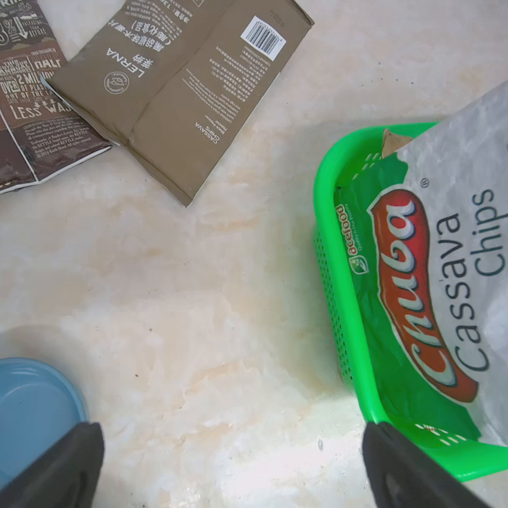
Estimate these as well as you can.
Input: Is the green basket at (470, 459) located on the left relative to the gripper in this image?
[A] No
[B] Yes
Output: [A] No
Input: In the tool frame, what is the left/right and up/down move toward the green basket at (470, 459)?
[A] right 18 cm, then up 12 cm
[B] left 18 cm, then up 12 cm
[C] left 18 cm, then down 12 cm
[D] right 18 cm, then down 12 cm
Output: [D] right 18 cm, then down 12 cm
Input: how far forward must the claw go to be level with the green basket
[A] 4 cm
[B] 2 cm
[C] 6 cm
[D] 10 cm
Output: [C] 6 cm
